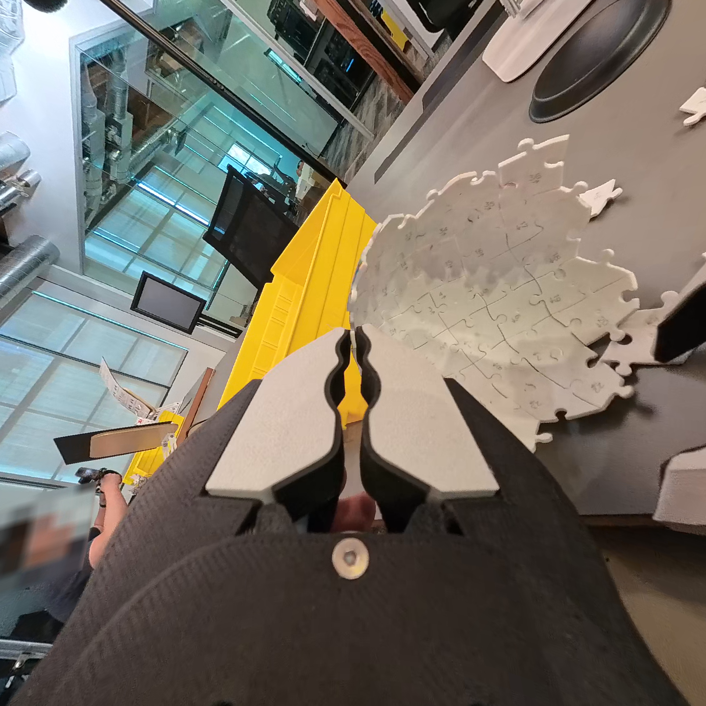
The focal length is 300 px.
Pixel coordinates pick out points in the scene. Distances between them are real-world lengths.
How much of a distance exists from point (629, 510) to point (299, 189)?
4432 millimetres

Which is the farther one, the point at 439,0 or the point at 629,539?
the point at 439,0

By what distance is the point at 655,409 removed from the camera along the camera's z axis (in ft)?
0.410

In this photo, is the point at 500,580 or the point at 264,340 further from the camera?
the point at 264,340

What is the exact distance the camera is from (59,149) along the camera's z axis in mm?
2859

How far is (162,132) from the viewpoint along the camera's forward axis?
193.00 inches

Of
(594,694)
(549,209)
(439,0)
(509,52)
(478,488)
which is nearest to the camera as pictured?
(594,694)

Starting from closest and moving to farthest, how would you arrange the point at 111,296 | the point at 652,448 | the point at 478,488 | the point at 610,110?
the point at 478,488
the point at 652,448
the point at 610,110
the point at 111,296

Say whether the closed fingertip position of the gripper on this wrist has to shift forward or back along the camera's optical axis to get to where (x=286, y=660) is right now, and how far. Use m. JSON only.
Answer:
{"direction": "back", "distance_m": 0.104}

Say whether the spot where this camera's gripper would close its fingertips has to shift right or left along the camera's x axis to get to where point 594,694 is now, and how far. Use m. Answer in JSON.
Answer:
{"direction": "right", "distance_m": 0.030}

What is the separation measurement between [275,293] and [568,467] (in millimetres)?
457

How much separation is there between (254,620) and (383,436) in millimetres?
43

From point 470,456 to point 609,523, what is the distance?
0.371 ft

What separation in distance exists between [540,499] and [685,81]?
0.865ft

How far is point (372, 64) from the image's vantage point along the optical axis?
7.087 ft

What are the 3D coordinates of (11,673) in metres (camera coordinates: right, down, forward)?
(-1.106, 1.037, 0.960)

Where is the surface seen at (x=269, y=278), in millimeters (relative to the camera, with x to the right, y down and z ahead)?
(-391, -348, 1389)

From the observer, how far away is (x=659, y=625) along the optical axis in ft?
0.365

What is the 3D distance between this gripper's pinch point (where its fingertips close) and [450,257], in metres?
0.077

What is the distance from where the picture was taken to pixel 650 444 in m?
0.122

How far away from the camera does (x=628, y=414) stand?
13.1 cm

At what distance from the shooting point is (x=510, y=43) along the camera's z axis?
34.8 centimetres

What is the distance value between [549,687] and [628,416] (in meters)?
0.136

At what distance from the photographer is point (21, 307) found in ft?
12.823

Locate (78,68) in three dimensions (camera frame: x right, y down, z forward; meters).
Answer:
(-2.246, -2.334, 2.427)

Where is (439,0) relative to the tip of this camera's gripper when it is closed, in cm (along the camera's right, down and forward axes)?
(38.0, -153.2, 115.2)

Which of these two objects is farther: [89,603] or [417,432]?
[417,432]
